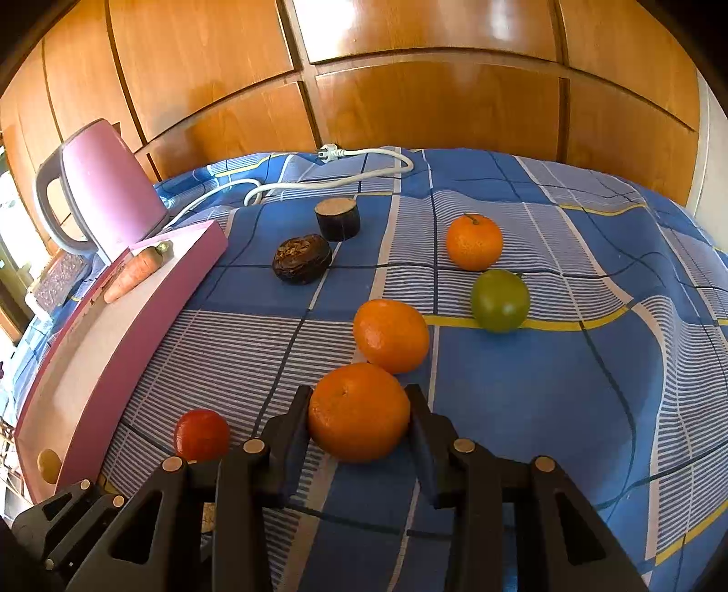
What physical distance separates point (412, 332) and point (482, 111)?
1.262 feet

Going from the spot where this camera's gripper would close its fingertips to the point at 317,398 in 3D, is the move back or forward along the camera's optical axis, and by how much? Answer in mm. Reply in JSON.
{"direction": "back", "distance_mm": 27}

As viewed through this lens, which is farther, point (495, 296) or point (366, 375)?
point (495, 296)

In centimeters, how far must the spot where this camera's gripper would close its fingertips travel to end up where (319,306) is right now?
7.0

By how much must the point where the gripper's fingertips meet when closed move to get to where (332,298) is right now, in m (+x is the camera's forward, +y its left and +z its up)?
(0.052, 0.018, 0.049)

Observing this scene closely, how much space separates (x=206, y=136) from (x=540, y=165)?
0.552 meters

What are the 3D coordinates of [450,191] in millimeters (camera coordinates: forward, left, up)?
(249, -92, 127)

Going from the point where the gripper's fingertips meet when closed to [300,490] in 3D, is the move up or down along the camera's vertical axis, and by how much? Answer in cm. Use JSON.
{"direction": "down", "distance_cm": 3.6}

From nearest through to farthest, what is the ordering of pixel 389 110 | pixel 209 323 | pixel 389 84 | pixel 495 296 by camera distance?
pixel 495 296, pixel 209 323, pixel 389 84, pixel 389 110

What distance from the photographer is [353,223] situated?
0.723 feet

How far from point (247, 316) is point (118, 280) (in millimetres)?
210

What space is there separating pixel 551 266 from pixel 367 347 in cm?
15.1

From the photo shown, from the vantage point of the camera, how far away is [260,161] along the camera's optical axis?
395 millimetres

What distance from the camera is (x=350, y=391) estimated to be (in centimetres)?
9.8

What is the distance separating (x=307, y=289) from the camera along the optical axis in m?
0.191

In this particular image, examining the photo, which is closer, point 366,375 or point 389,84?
point 366,375

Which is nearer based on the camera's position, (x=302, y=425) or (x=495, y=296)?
(x=302, y=425)

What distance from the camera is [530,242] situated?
0.186m

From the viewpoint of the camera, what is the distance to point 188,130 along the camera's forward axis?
1.208ft

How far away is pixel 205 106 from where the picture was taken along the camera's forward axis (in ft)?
1.089

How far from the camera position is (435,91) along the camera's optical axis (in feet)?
0.947

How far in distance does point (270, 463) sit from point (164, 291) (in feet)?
0.554

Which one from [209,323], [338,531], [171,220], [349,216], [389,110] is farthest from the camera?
[171,220]

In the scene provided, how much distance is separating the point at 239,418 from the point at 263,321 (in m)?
0.068

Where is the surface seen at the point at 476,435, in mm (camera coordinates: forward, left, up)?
(106, -51, -51)

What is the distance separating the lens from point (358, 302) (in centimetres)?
17.5

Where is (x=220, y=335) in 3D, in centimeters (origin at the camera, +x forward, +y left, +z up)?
(17.4, 9.3, -1.2)
